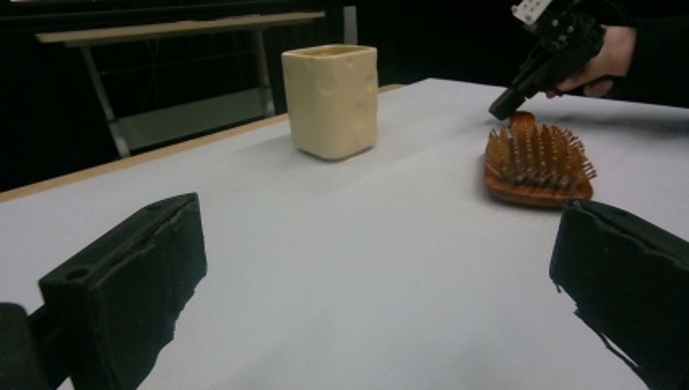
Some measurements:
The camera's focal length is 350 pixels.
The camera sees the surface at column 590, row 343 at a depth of 0.176 m.
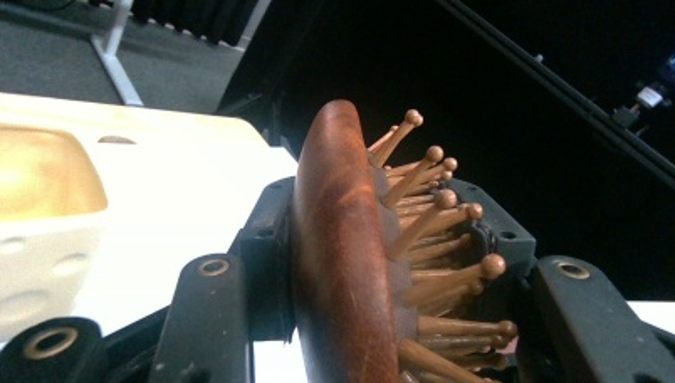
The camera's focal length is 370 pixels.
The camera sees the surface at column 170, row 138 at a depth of 0.472 m.
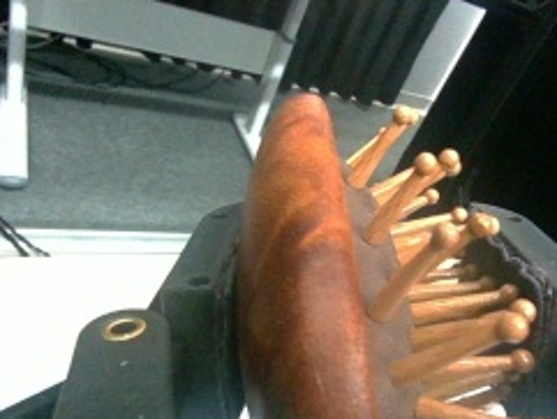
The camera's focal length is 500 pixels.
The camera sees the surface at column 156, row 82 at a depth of 1.911 m.
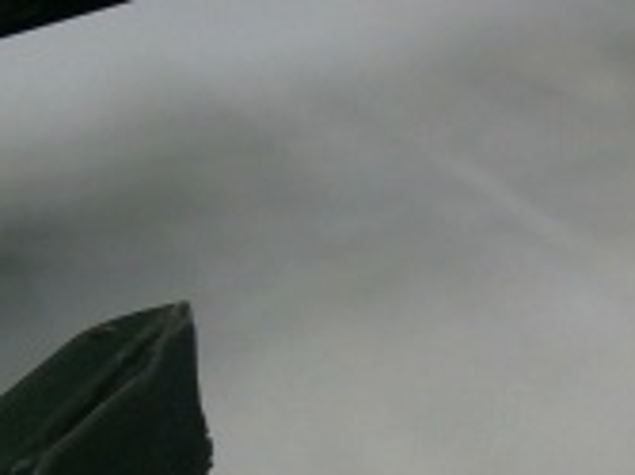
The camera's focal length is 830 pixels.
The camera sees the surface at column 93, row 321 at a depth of 0.310 m.
